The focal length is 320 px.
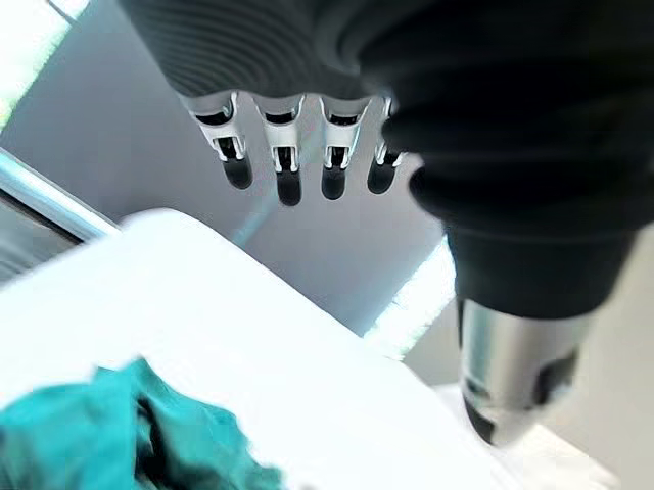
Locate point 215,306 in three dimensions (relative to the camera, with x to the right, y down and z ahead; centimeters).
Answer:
(-16.8, 6.2, 45.2)

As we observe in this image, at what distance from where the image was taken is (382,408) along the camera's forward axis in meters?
0.554

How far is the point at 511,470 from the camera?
2.451ft

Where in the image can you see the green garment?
(124, 439)

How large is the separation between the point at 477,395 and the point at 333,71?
9.7cm

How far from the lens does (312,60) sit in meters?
0.076

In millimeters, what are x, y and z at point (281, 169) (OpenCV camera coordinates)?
(-29, -52, 179)

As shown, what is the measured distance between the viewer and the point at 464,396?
0.103 metres

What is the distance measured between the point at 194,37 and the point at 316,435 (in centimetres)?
38.1

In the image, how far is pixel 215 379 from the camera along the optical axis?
32.6 cm

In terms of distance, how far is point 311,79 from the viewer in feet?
0.275

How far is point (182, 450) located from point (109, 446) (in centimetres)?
4.8

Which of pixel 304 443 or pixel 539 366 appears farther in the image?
pixel 304 443

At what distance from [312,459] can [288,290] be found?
1.502 ft

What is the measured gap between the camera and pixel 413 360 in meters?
1.156

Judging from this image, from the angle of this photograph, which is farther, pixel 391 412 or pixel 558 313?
pixel 391 412

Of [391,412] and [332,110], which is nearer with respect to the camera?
[332,110]

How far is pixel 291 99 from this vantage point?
0.133 metres
